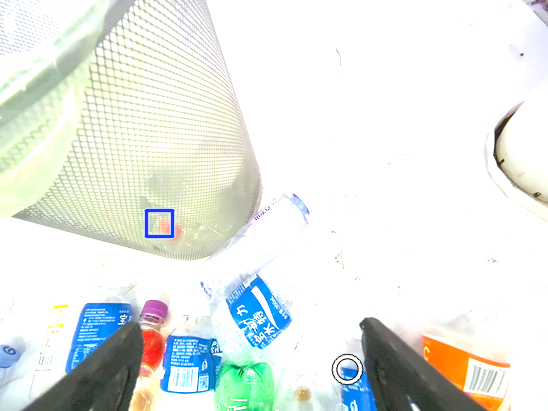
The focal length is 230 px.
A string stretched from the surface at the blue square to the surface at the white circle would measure 0.212 m.
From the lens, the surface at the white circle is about 0.225 m away.
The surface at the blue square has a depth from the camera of 0.196 m.
